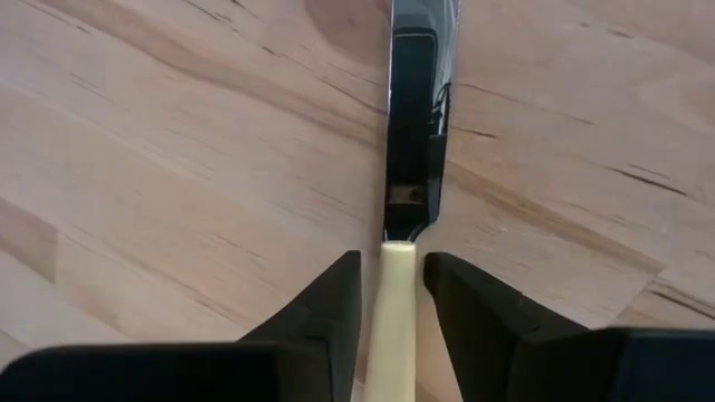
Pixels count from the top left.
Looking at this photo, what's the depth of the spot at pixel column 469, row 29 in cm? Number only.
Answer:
9.0
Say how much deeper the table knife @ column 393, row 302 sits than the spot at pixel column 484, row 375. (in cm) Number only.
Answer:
3.1
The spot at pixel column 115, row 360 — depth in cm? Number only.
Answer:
3.6
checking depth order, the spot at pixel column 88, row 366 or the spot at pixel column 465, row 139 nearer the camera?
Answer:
spot at pixel column 88, row 366
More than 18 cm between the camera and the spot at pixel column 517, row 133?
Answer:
no
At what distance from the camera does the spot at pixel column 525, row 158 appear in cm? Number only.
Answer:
9.6
